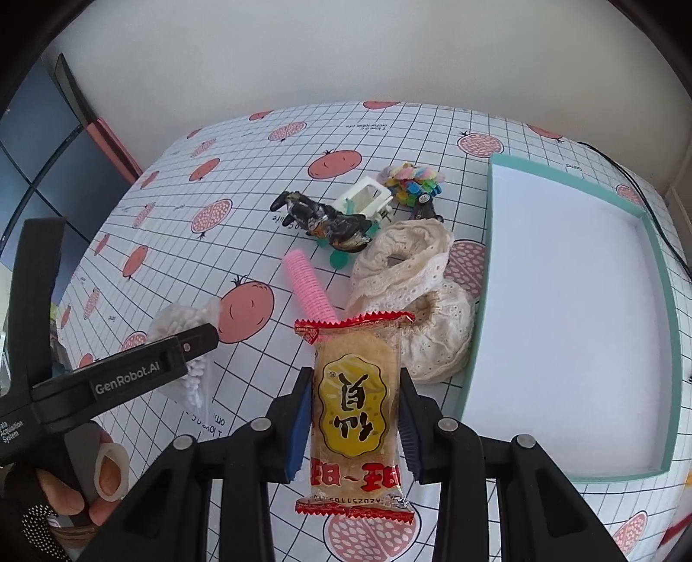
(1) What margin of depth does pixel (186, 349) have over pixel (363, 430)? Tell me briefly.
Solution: Pixel (186, 349) is farther from the camera than pixel (363, 430) by 7.7cm.
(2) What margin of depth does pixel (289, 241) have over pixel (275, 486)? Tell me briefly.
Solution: Pixel (289, 241) is farther from the camera than pixel (275, 486) by 10.8cm.
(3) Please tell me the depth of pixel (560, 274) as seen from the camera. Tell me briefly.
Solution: The depth of pixel (560, 274) is 18.8cm.
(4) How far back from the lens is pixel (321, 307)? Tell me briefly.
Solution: In camera coordinates, pixel (321, 307) has a depth of 20.3cm.
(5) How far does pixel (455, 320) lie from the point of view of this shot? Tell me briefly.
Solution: Seen from the camera, pixel (455, 320) lies at a depth of 18.1cm.
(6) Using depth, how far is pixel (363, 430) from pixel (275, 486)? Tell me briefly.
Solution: distance from pixel (363, 430) to pixel (275, 486) is roughly 13.7cm
